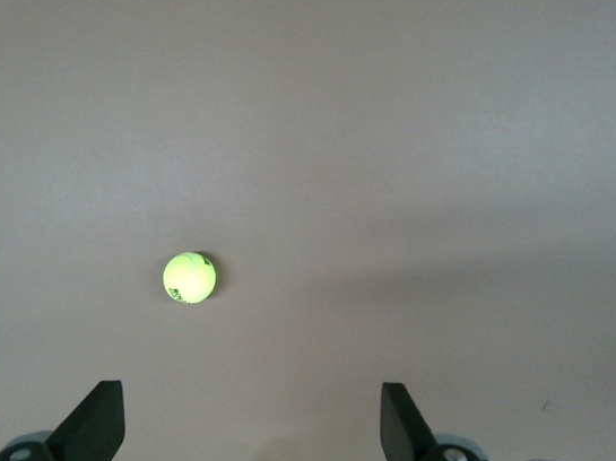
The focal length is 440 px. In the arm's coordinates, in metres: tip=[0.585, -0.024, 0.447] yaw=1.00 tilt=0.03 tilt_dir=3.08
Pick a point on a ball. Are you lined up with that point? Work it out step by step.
Ball: pixel (189, 276)
Going straight down, the gripper lands at: (276, 265)
Gap right in the image ≈ -0.115 m
Gap up in the image ≈ -0.006 m
Image right, in the arm's axes = (cos(yaw), sin(yaw)) = (cos(1.00), sin(1.00)) = (0.540, 0.841)
Image up, in the arm's axes = (-sin(yaw), cos(yaw)) = (-0.841, 0.540)
Move = gap right × image right + gap up × image up = -0.115 × (0.540, 0.841) + (-0.006) × (-0.841, 0.540) = (-0.057, -0.100) m
Goal = tip + move = (0.585, -0.024) + (-0.057, -0.100) = (0.528, -0.124) m
Distance to move = √((-0.057)² + (-0.100)²) = 0.115 m
Lined up (within 0.02 m)? 0.115 ≥ 0.02, so no
